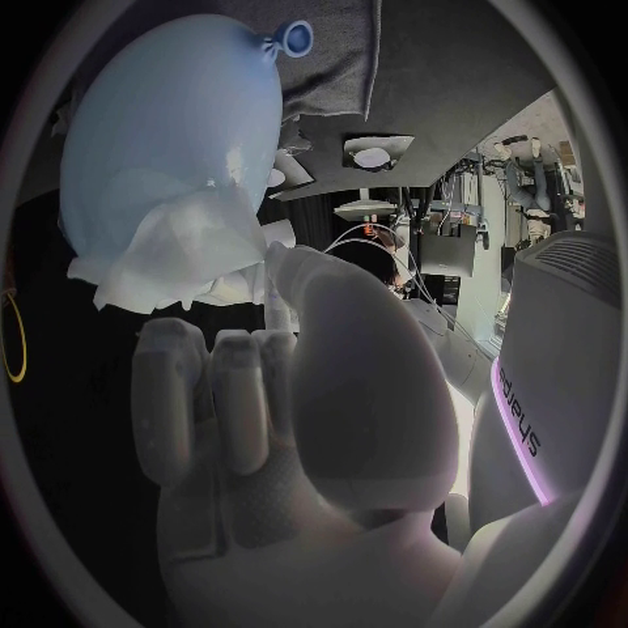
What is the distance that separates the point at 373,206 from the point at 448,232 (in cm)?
63.5

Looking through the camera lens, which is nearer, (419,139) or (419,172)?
(419,139)

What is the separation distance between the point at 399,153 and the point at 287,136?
242 mm

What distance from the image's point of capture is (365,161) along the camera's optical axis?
13.63 inches

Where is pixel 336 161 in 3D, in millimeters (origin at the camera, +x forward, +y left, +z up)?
(359, -67, 292)

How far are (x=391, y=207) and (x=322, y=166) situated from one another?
3.890 feet

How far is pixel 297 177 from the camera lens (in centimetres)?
40.6

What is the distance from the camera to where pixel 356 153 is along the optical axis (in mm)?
314

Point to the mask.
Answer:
[177,255]

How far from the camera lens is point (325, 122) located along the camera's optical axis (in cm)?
21.5

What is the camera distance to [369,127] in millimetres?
224

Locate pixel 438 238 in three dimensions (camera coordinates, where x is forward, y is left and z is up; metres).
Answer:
(1.105, -1.010, 0.469)

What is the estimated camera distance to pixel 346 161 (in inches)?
13.97

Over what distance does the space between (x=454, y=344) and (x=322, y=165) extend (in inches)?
17.60

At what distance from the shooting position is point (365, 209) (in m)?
1.39

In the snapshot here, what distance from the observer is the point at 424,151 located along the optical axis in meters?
0.27

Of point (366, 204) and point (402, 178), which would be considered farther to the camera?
point (366, 204)
